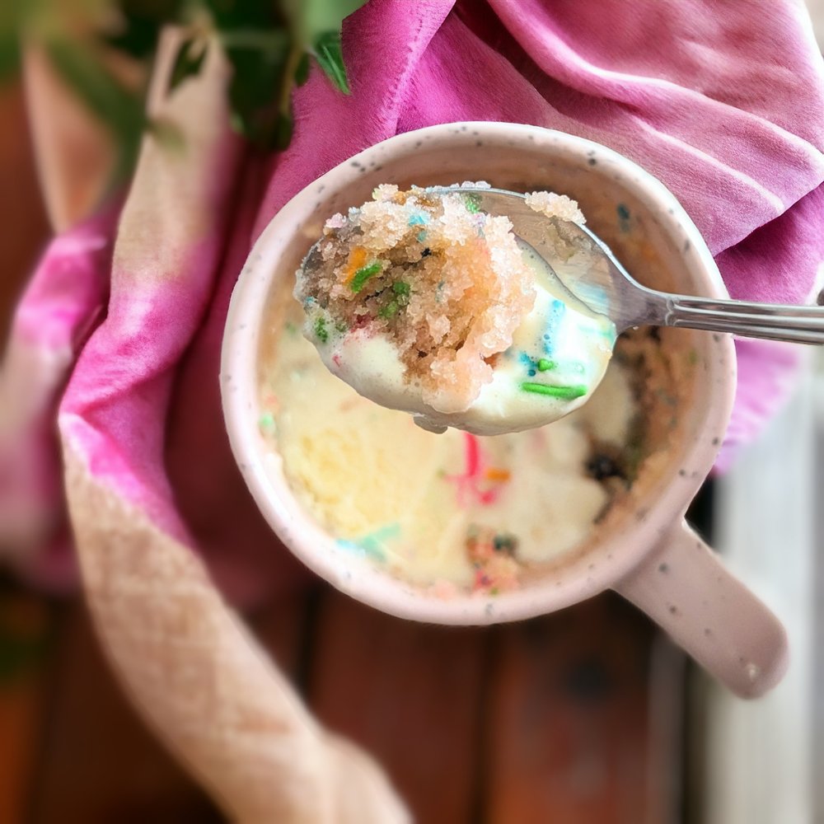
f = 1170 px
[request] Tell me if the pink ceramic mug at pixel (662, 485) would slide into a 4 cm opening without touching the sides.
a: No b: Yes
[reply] a: No
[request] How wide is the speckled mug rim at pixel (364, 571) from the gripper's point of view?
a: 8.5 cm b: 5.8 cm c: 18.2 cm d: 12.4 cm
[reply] a: 8.5 cm
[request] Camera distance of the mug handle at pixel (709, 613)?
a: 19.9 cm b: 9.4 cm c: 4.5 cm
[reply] a: 19.9 cm
